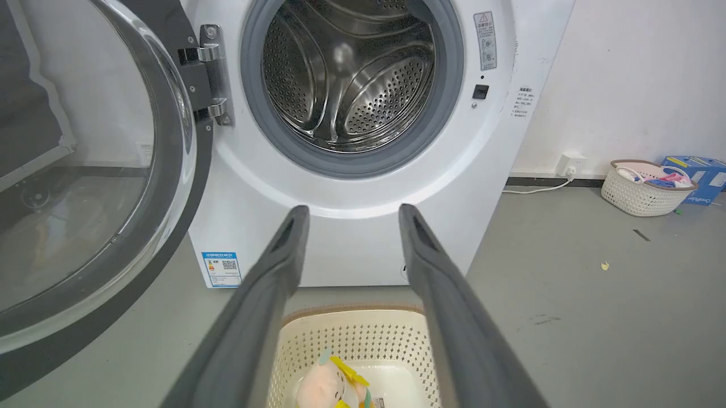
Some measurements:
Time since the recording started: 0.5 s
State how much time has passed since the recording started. 0.5 s have passed since the recording started.
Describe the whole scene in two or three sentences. A white front-loading washing machine stands open on a grey floor, with its round door swung out to the left and its drum empty. Below it, between two dark gripper fingers, is a cream basket with a toy-like, colourful item inside. Another basket with items in it and a blue box sit by the white wall on the right.
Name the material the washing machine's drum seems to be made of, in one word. Metal
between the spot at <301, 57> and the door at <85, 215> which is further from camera the spot at <301, 57>
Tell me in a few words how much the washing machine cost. Can't tell from the photo.
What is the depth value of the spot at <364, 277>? about 0.63 meters
